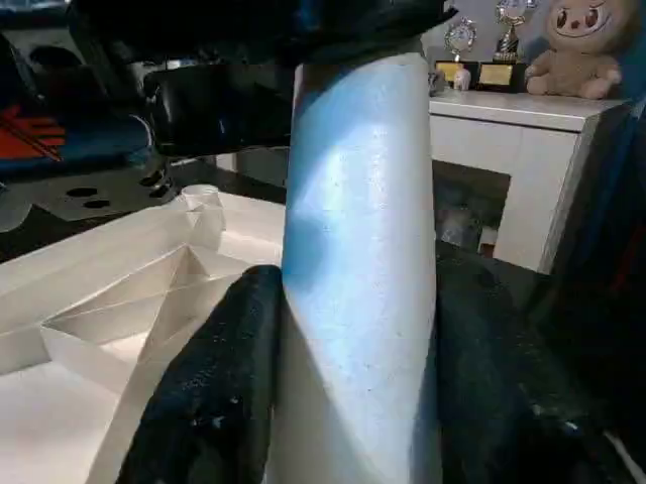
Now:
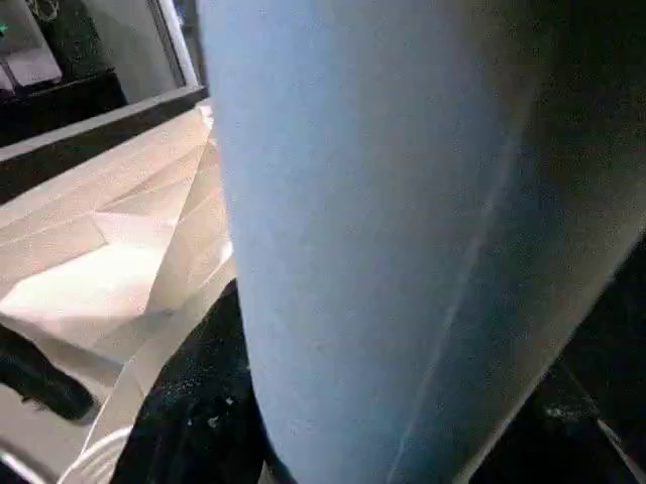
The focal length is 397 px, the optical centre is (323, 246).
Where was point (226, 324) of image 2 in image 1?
on the gripper
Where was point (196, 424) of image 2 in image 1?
on the gripper
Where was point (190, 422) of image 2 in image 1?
on the gripper
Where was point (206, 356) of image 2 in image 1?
on the gripper
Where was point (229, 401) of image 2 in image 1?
on the gripper
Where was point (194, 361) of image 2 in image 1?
on the gripper
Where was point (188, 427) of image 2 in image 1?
on the gripper
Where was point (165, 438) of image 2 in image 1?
on the gripper
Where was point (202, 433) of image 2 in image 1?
on the gripper
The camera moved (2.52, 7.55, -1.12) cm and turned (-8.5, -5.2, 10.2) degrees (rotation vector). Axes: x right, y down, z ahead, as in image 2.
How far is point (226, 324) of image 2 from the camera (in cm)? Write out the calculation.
In image 1: it moves with the camera, so can't triangulate
Depth ~ 8.8 cm
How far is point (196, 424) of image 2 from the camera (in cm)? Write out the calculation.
In image 1: it moves with the camera, so can't triangulate
Depth ~ 7.0 cm
